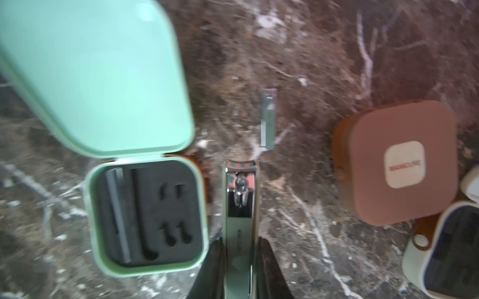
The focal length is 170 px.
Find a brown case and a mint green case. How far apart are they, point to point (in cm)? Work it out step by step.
Brown case: at (395, 157), depth ≈ 15.9 cm
Mint green case: at (90, 59), depth ≈ 12.0 cm
Difference across the image ≈ 26.3 cm
Depth difference = 15.9 − 12.0 = 3.9 cm
Distance = √(difference across the image² + depth difference²) = √(26.3² + 3.9²) = 26.6 cm
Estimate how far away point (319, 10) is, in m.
0.169
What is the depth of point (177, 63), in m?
0.120
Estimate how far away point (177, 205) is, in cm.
17.0
